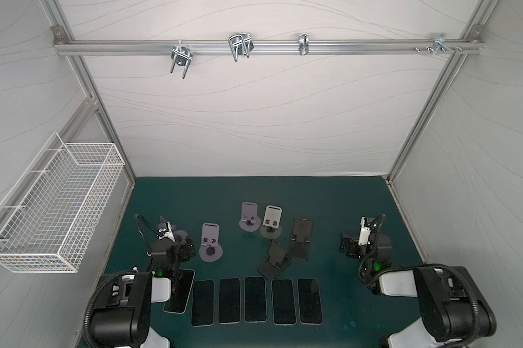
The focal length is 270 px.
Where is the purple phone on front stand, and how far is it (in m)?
(229, 299), 0.876 m
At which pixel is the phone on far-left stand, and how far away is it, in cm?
(255, 290), 90.0 cm
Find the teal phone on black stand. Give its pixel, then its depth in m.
(283, 316), 0.850 m
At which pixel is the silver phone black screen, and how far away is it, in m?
(202, 312), 0.849 m
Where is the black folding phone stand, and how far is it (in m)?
(277, 259), 0.893 m
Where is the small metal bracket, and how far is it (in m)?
(303, 46), 0.802 m
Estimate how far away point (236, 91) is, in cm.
95.1
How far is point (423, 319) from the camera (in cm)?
51.5
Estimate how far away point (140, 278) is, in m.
0.507
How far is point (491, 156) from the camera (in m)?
0.770
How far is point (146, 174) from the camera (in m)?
1.253
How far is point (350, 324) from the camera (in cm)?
83.8
